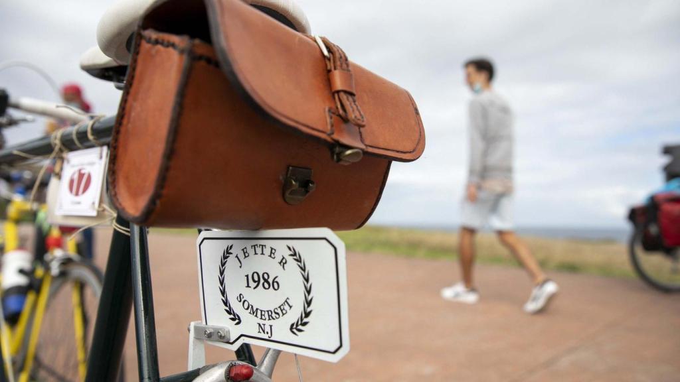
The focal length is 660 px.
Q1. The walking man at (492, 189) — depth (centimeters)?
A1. Depth: 406.7cm.

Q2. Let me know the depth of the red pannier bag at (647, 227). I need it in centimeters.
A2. 426.2cm or so.

